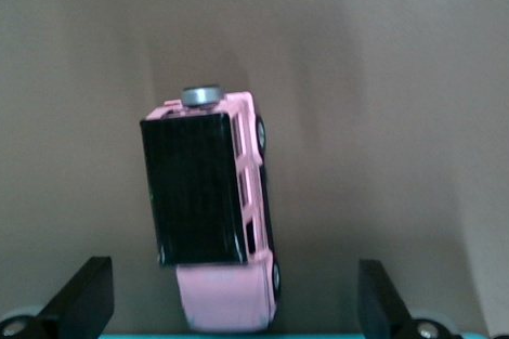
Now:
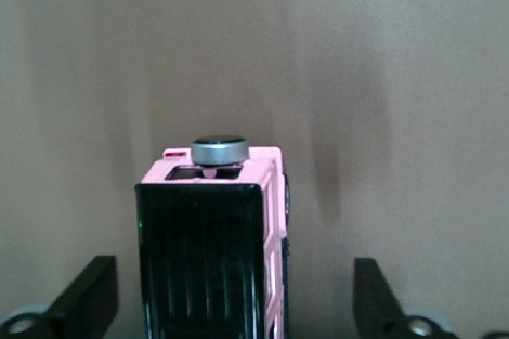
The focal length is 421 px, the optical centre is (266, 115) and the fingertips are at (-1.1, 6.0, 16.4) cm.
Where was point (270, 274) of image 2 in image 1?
[245, 183]
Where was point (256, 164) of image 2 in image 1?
[229, 102]
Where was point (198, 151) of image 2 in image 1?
[186, 96]
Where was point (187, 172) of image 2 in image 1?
[178, 112]
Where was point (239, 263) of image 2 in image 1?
[218, 170]
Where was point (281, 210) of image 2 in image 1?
[253, 139]
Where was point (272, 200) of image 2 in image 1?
[243, 129]
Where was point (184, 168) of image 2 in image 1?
[176, 110]
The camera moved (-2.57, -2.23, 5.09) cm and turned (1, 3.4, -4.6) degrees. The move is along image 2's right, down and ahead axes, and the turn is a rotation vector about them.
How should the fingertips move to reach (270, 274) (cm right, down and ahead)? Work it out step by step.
Match in image 1: (245, 183)
Lens distortion: small
Corrected for the turn = (245, 183) rotated by (-1, -3.4, 4.6) degrees = (214, 188)
Shift in y = 188 - 274 = -86 px
Pixels from centre = 188 - 115 = 73 px
Depth = (focal length · move down - pixels from centre · move ahead) / shift = (421 · (-2.23) - 73 · 5.09) / (-86) = (-938.83 - 371.57) / (-86) = -1310.4 / (-86) = 15.2 cm
Right of the camera = (x - centre x) · depth / focal length = (270 - 266) · 15.2 / 421 = 0.1 cm
Down from the camera = (y - centre y) · depth / focal length = (274 - 115) · 15.2 / 421 = 5.7 cm
Offset = (right, down, depth) - fingertips = (0.1, 5.7, 15.2) - (-1.1, 6.0, 16.4) = (1.2, -0.3, -1.2) cm
Would the fingertips close on that exact spot? yes
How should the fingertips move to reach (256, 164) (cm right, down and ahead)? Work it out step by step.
Match in image 1: (229, 102)
Lens distortion: small
Corrected for the turn = (229, 102) rotated by (-1, -3.4, 4.6) degrees = (205, 105)
Shift in y = 105 - 164 = -59 px
Pixels from centre = 105 - 115 = -10 px
Depth = (focal length · move down - pixels from centre · move ahead) / shift = (421 · (-2.23) - (-10) · 5.09) / (-59) = (-938.83 - (-50.9)) / (-59) = -887.93 / (-59) = 15.0 cm
Right of the camera = (x - centre x) · depth / focal length = (256 - 266) · 15.0 / 421 = -0.4 cm
Down from the camera = (y - centre y) · depth / focal length = (164 - 115) · 15.0 / 421 = 1.7 cm
Offset = (right, down, depth) - fingertips = (-0.4, 1.7, 15.0) - (-1.1, 6.0, 16.4) = (0.7, -4.3, -1.4) cm
Would the fingertips close on that exact spot? no
